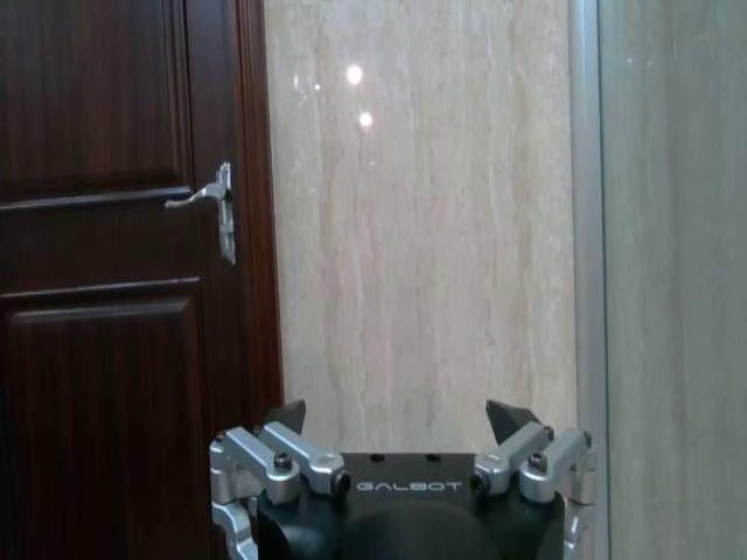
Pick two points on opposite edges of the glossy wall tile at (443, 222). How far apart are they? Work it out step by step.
Physical span ≈ 49.9 cm
Edge pixels: (277, 226), (571, 219)
Apparent span = √((571 - 277)² + (226 - 219)²) = 294 px
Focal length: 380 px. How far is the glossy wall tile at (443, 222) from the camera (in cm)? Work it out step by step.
Depth = focal length × physical span / apparent span = 380 × 49.9 / 294 = 64.5 cm
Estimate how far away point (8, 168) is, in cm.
75.7
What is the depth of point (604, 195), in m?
0.598
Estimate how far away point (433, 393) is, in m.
0.650
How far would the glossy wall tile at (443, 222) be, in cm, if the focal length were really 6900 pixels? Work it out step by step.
Depth = focal length × physical span / apparent span = 6900 × 49.9 / 294 = 1171.1 cm
